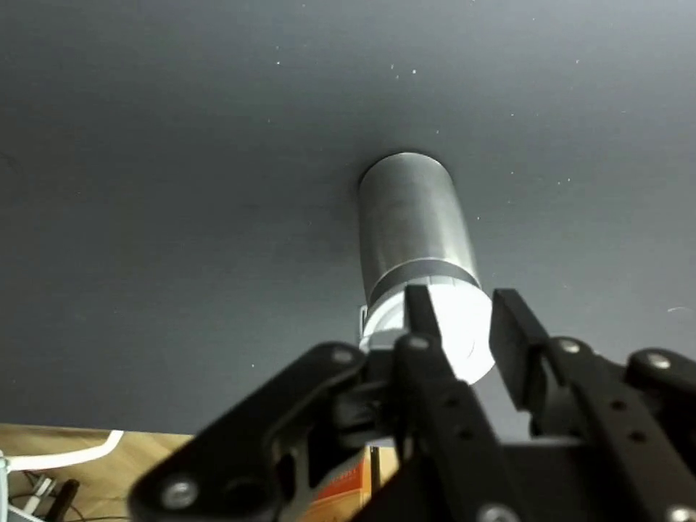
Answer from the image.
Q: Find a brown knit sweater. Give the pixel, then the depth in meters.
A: I can't see the brown knit sweater here.
Q: The surface at 617,448 is how far from the camera? In meters, please.
A: Approximately 0.083 m
Q: So how far away from us is the bottle at 411,217 in this picture? In meters, please.
A: Approximately 0.400 m
Q: what is distance between the surface at 93,119 and the surface at 51,206
In meters, please.
A: Approximately 0.110 m
